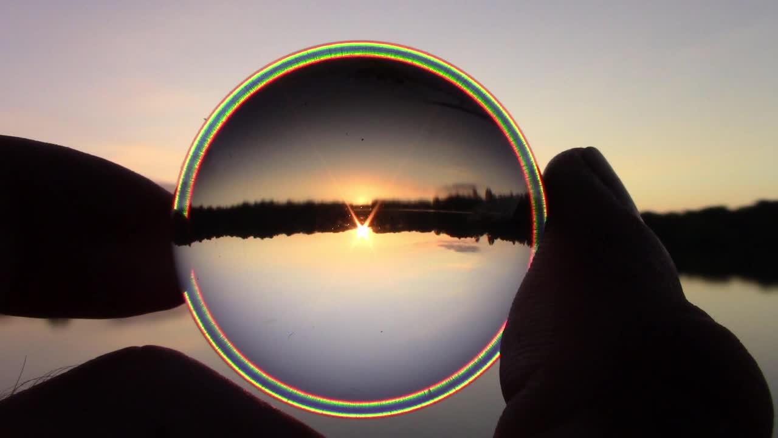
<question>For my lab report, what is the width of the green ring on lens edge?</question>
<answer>0.040 m.</answer>
